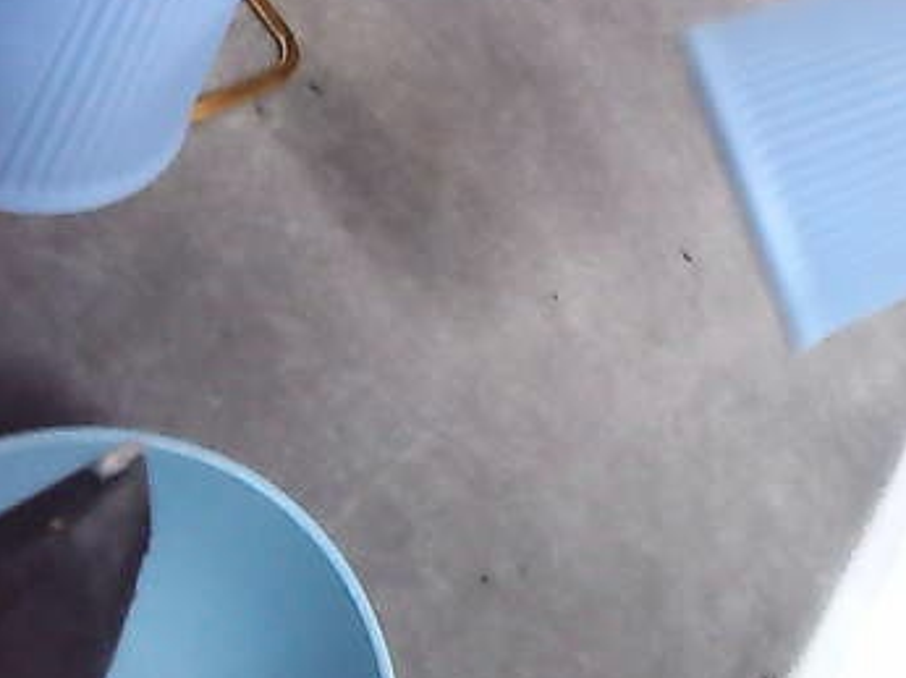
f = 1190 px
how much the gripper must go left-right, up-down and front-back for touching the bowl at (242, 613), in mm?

Left 78 mm; down 104 mm; forward 104 mm.

